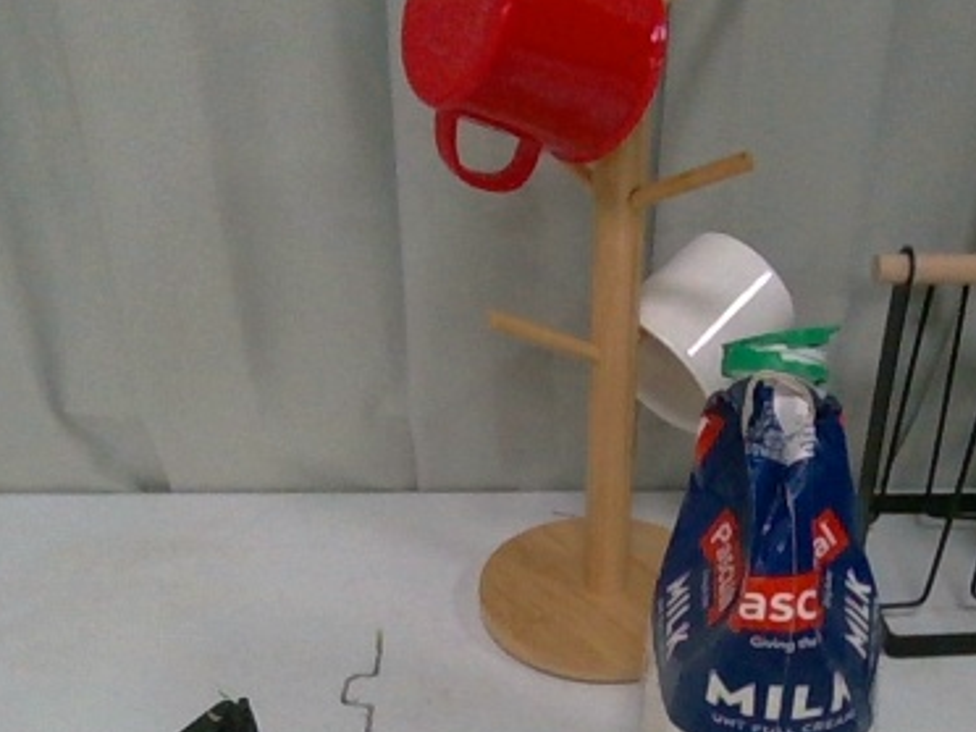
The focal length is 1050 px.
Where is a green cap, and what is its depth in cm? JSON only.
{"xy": [788, 350], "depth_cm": 28.9}
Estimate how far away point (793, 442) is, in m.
0.270
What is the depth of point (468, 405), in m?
0.573
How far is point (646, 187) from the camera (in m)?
0.410
